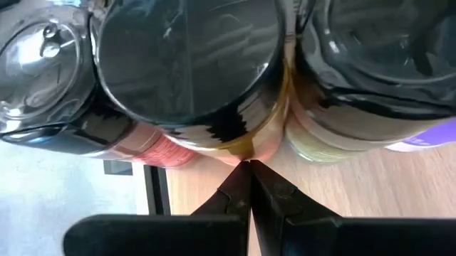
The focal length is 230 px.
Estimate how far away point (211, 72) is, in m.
0.05
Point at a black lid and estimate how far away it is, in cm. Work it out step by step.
Pixel: (187, 50)
Endpoints: (99, 62), (271, 62)
Apparent span = 271 - 99 = 172 px
Actual span: about 4.0 cm
Distance from the camera = focal length * actual span / apparent span = 230 * 4.0 / 172 = 5.3 cm
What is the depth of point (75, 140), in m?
0.07
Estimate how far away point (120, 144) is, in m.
0.09
